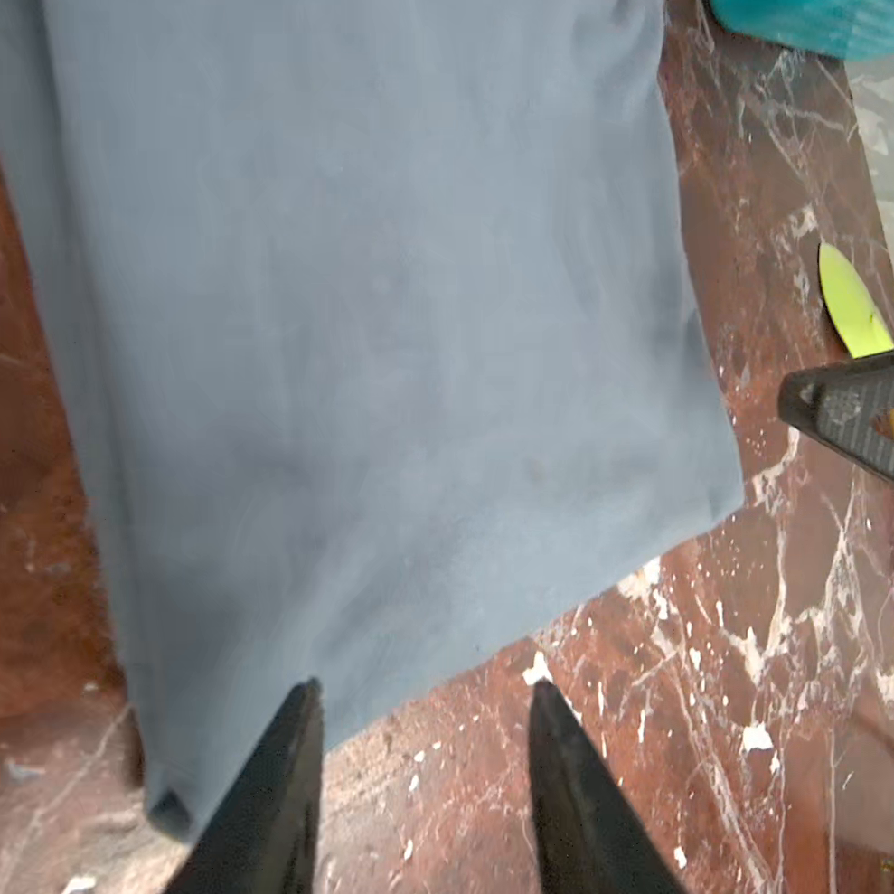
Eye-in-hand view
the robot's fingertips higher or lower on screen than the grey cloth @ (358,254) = lower
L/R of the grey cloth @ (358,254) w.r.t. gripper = left
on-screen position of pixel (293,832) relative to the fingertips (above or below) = below
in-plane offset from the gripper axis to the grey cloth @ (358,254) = 0.5 inches to the left and 1.8 inches up
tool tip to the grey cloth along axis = 3.2 inches
